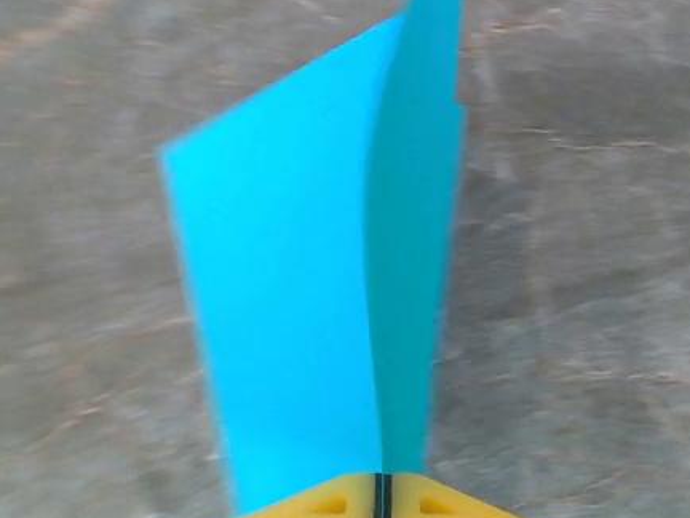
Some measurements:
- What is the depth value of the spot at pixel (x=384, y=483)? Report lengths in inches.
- roughly 3.3 inches
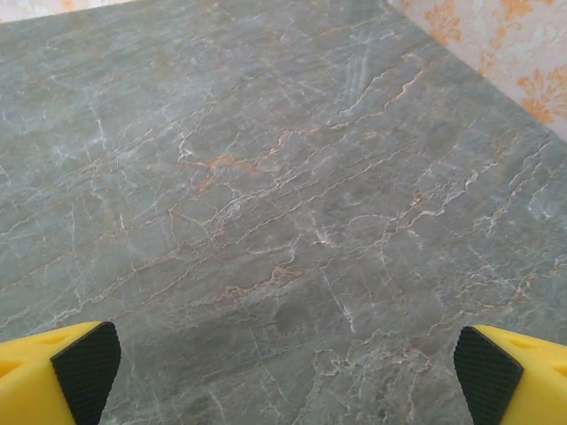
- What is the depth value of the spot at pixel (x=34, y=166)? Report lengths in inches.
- roughly 8.3 inches
